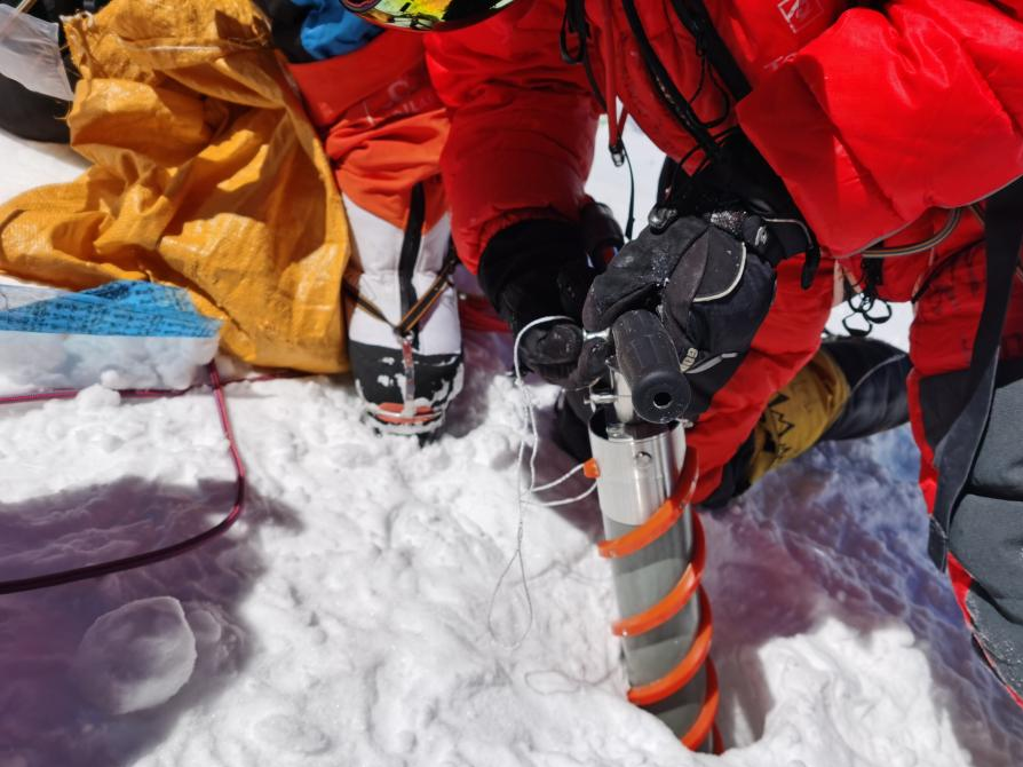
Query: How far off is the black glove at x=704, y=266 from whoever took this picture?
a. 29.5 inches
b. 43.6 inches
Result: a. 29.5 inches
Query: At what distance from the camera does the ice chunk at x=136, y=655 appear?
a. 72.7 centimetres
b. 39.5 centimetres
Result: a. 72.7 centimetres
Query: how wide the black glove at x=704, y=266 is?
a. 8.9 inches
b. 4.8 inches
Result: b. 4.8 inches
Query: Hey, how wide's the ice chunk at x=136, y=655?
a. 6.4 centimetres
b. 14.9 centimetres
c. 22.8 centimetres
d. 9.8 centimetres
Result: d. 9.8 centimetres
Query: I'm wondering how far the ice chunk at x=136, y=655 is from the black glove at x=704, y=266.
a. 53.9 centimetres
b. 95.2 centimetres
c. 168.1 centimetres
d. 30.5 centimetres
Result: a. 53.9 centimetres
